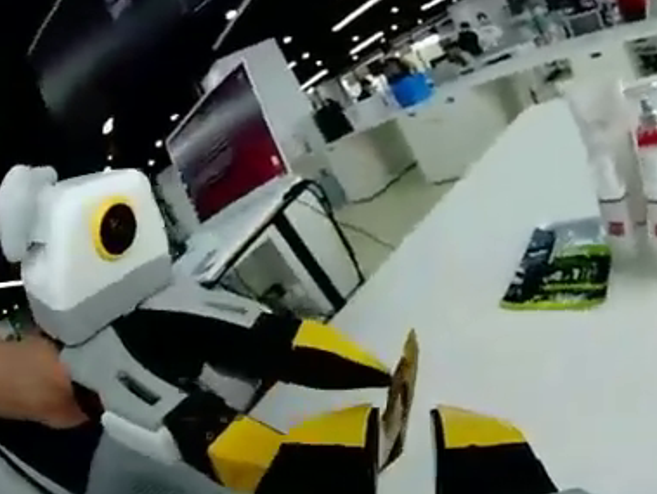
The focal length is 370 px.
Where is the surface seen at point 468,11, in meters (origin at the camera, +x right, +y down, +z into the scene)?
(1.956, -3.658, 4.480)

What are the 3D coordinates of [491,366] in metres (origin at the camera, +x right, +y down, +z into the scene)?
(0.142, 0.108, 0.292)

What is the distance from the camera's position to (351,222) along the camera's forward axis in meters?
3.599

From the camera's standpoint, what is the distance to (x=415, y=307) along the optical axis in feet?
1.461

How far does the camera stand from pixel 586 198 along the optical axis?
41.3cm

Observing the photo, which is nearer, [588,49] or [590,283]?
[590,283]

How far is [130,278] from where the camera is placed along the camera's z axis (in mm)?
145

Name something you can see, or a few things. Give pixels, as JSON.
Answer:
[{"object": "gold sachet", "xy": [403, 387]}]

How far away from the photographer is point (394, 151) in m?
3.907

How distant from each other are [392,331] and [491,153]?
23.37 inches

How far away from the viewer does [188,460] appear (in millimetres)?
107

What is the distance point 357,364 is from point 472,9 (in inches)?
237.49

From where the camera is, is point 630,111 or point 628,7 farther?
point 628,7

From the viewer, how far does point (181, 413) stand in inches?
4.38

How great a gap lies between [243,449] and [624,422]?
0.238m

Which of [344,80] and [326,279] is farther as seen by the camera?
[344,80]

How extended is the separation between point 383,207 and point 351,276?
1336 mm

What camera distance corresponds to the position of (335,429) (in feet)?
0.313
